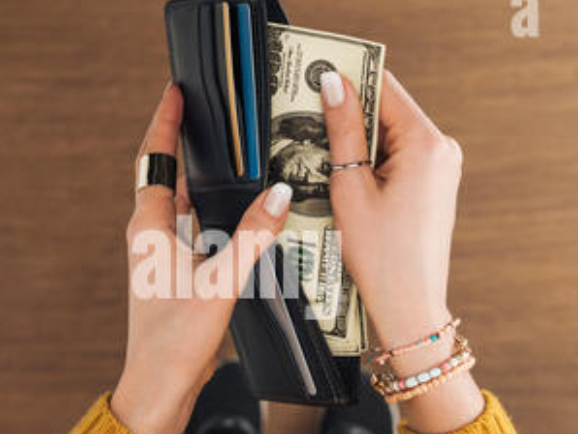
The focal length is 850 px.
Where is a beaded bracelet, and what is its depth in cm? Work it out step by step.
Pixel: (423, 376)
Edge pixels: (377, 390), (472, 353)
Span in the image = sqrt((472 - 377)^2 + (390 - 353)^2) = 102 px
Real span: about 5.0 cm
Distance from the camera = focal length * real span / span in the image = 850 * 5.0 / 102 = 41.7 cm
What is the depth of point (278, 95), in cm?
40.8
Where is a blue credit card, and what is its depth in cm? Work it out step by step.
Pixel: (249, 90)
Edge pixels: (243, 2), (255, 179)
Span in the image = sqrt((255 - 243)^2 + (179 - 2)^2) = 177 px
Real span: about 8.4 cm
Distance from the camera = focal length * real span / span in the image = 850 * 8.4 / 177 = 40.3 cm
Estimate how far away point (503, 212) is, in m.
0.623
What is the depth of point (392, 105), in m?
0.409
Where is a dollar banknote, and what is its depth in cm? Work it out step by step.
Pixel: (315, 167)
Edge pixels: (311, 31), (334, 353)
Span in the image = sqrt((334 - 311)^2 + (353 - 31)^2) = 323 px
Real span: about 15.8 cm
Distance from the camera = focal length * real span / span in the image = 850 * 15.8 / 323 = 41.6 cm
